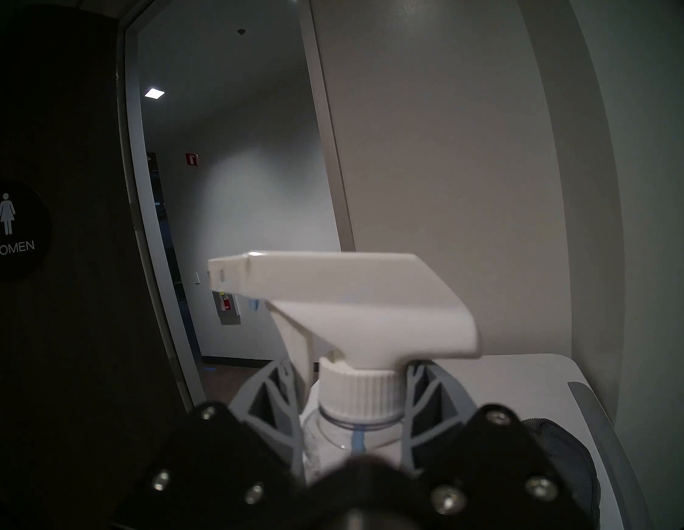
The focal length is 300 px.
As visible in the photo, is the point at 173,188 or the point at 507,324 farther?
the point at 173,188

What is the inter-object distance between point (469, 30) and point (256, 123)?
2.41 meters

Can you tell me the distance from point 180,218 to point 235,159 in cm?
113.5

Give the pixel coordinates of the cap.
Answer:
(356, 386)

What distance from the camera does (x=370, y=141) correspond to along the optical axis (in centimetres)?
64.1

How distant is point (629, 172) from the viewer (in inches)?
9.80

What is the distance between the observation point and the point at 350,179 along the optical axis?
2.223 feet

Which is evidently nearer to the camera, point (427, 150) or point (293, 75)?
point (427, 150)

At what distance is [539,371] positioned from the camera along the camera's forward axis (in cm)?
45.7

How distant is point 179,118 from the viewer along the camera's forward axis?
9.035 feet

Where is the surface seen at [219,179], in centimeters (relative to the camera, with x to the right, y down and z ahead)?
(-121.9, -85.3, 291.0)

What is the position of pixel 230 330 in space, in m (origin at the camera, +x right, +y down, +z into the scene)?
(-1.283, 0.742, 3.333)

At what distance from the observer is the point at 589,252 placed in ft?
1.28

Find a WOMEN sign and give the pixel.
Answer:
[8, 231]

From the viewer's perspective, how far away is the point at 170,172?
10.679ft

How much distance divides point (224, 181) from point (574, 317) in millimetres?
3018

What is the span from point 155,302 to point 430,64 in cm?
123.5

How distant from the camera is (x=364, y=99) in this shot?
0.63 metres

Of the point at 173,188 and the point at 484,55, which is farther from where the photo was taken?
the point at 173,188
